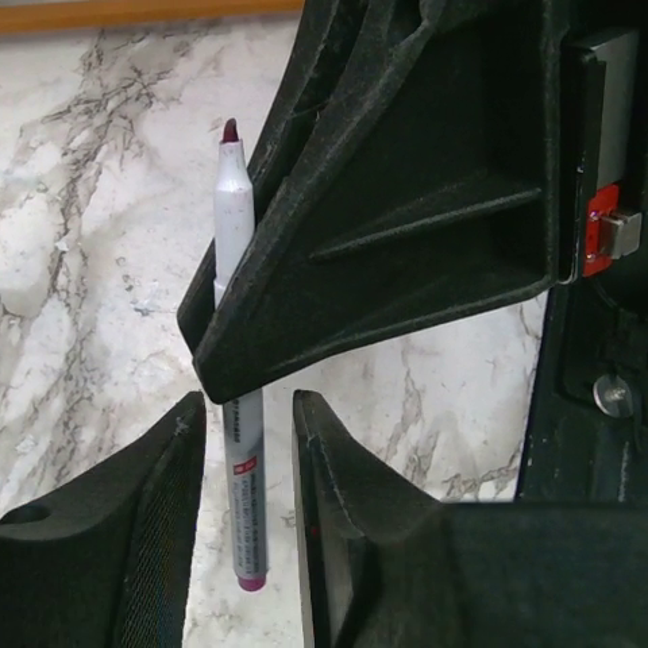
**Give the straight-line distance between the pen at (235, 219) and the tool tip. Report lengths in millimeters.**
I'd put it at 50 millimeters.

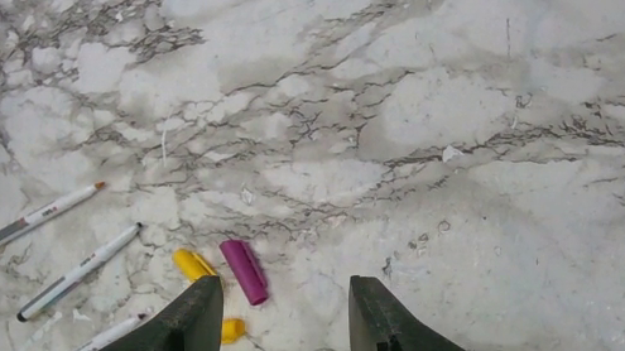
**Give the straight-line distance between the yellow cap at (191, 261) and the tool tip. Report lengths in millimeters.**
I'd put it at 196 millimeters.

